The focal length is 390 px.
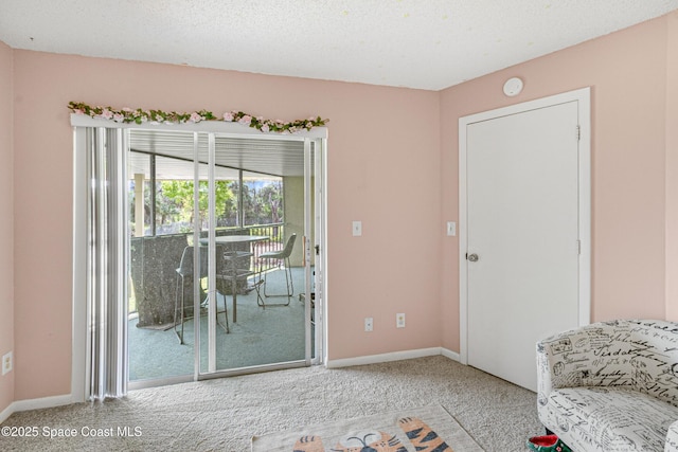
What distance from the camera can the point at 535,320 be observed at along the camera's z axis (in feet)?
9.18

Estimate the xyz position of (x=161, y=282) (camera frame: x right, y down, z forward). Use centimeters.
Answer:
(-134, 42, 296)

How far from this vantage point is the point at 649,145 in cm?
221

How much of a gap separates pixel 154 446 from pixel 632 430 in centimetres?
235

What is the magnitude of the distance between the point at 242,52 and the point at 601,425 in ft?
9.39

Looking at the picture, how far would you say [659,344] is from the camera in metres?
1.99

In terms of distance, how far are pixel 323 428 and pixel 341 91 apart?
251 cm

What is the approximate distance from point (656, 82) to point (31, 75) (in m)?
3.81

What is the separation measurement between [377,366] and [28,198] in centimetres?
283

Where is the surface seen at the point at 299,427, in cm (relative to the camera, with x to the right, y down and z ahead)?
(-24, 123, 239)

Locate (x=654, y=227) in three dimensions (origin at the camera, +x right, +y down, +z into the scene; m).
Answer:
(1.77, 0.01, 2.20)

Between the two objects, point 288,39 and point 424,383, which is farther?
point 424,383

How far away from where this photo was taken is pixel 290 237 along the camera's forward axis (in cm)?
328

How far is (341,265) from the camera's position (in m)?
3.30

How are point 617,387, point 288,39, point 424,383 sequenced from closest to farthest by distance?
point 617,387, point 288,39, point 424,383

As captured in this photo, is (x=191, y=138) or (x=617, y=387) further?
(x=191, y=138)

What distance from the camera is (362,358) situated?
3.37 m

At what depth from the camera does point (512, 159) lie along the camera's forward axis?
2.90 meters

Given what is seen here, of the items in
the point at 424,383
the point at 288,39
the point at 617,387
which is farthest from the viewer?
the point at 424,383

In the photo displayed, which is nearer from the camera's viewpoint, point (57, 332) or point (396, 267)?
point (57, 332)

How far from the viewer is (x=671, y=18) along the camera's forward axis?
2115 millimetres

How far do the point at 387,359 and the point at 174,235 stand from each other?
2.05 m

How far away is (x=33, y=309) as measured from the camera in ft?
8.56
